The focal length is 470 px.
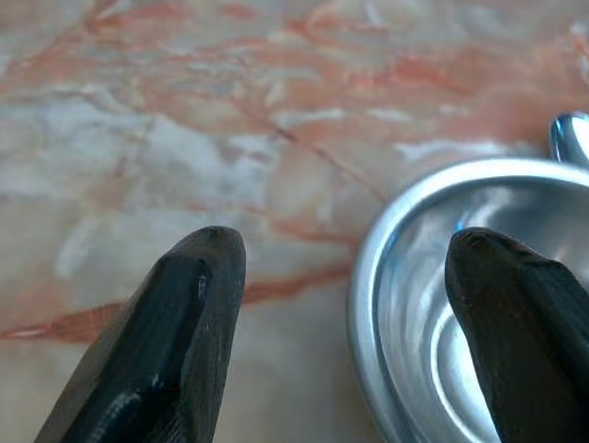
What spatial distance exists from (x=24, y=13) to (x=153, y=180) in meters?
0.20

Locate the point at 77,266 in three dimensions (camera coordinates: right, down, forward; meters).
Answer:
(-0.087, 0.018, 0.190)

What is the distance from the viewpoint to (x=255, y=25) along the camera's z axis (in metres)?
0.30

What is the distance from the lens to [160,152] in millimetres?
230

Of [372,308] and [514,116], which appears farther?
[514,116]

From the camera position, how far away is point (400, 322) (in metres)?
0.15

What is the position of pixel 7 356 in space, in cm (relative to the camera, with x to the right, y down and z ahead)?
(-10.1, 4.7, 16.7)

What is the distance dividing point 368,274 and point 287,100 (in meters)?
0.15

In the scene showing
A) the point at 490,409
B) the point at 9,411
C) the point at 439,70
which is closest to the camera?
the point at 490,409

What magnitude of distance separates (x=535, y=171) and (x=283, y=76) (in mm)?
159

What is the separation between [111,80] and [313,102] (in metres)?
0.12

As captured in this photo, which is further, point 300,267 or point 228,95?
point 228,95

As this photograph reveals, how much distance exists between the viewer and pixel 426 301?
0.16 metres

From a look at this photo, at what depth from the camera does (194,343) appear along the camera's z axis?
6.4cm

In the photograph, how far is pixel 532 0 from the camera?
317 mm

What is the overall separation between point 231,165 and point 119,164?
54 mm

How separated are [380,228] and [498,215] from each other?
4.5 cm

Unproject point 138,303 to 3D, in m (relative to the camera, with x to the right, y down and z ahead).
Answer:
(-0.022, 0.012, 0.068)

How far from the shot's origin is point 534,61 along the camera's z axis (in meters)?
0.27

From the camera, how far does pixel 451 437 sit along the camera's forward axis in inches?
5.44

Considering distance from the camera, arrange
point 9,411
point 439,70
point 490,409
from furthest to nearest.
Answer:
point 439,70 > point 9,411 > point 490,409

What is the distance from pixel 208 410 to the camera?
7.4cm

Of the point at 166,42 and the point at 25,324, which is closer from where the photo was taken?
the point at 25,324
